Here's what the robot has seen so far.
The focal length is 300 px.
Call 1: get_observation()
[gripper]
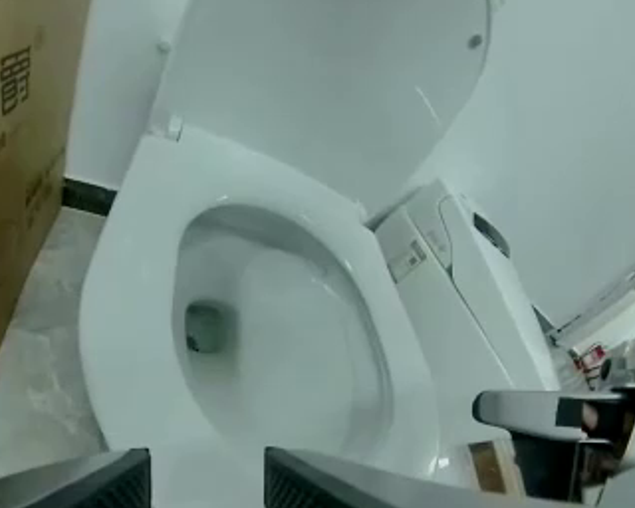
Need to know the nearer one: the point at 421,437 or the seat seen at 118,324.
seat seen at 118,324
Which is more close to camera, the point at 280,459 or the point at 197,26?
point at 280,459
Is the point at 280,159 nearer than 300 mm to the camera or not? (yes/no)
No
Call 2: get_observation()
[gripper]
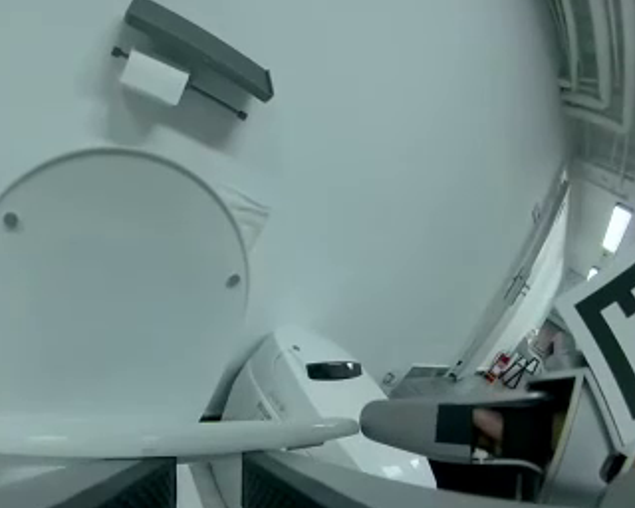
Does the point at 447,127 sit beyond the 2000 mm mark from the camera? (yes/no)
No
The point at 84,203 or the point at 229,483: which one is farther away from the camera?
point at 229,483
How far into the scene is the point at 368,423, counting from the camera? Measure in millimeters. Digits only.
153
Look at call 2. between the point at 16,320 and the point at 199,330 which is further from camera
point at 199,330
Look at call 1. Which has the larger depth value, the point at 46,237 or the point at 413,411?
point at 46,237
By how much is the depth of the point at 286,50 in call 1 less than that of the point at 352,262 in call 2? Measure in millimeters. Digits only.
715
